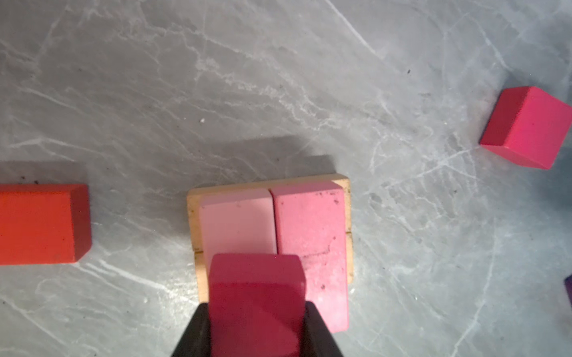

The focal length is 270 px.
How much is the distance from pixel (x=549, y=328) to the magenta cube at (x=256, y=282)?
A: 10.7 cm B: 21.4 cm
B
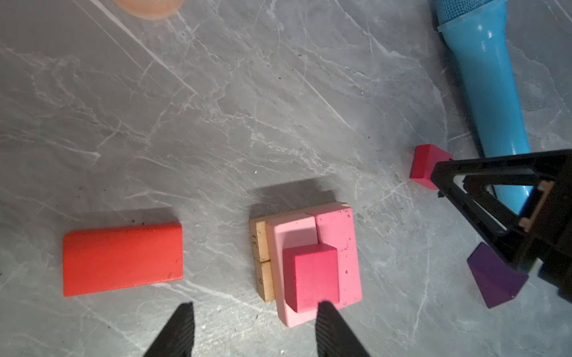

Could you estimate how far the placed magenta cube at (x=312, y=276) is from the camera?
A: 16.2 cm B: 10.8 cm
A
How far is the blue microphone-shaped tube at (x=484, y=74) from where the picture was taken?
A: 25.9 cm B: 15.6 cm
A
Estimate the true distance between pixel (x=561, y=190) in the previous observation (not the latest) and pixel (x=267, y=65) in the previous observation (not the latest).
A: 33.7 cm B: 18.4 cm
B
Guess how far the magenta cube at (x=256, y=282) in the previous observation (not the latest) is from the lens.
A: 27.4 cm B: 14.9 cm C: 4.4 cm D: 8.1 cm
D
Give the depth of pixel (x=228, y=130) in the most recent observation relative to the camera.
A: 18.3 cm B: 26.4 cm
A
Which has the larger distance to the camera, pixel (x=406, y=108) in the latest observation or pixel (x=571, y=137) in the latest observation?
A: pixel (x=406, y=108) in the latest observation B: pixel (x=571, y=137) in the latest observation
B
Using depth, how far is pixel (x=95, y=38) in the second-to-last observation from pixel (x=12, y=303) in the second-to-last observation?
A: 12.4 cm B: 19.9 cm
A
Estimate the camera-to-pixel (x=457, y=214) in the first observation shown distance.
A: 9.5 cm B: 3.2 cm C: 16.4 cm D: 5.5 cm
C
